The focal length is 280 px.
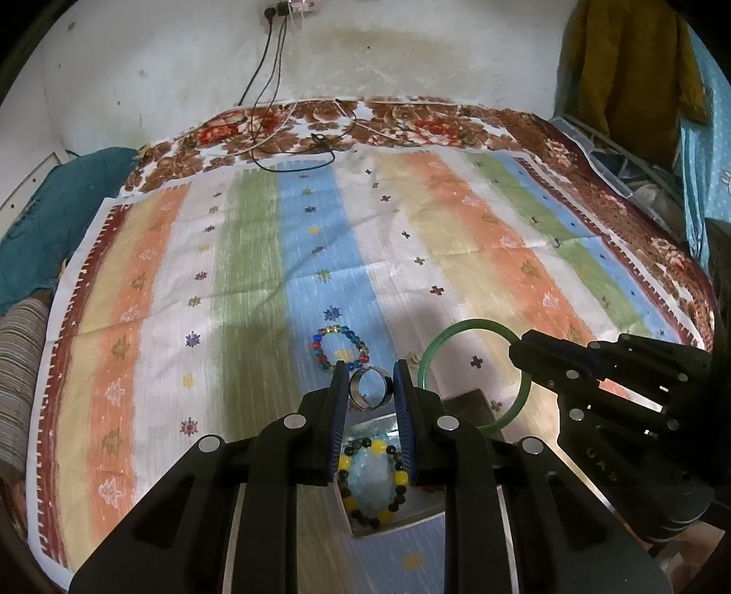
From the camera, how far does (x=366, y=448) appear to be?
24.2 centimetres

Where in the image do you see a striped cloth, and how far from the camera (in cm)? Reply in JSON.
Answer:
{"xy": [256, 256], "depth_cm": 39.9}

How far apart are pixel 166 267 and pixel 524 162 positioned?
0.99 metres

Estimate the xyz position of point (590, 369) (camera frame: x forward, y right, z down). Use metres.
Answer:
(0.110, 0.114, 0.035)

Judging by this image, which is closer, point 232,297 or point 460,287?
point 232,297

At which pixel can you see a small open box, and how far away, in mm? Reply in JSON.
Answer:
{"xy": [411, 521], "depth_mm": 166}

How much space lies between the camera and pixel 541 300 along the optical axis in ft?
1.25

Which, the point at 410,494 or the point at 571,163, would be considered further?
the point at 571,163

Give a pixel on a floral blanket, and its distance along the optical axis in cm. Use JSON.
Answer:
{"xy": [411, 124], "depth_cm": 74.1}

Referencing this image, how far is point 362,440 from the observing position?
24.3 cm

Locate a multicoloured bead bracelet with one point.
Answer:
(338, 347)

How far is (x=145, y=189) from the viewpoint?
1.739ft

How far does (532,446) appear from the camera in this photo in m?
0.06

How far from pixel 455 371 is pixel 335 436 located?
0.25 metres

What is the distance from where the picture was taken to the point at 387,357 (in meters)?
0.31

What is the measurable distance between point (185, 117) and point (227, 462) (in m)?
1.03

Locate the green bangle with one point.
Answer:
[475,323]

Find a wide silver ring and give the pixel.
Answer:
[371,403]

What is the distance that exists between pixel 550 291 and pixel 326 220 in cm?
39.2

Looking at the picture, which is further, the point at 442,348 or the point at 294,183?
the point at 294,183

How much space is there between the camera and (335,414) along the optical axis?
83 millimetres

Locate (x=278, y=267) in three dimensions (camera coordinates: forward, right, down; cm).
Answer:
(38.7, -13.2, -4.9)

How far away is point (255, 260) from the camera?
393 mm
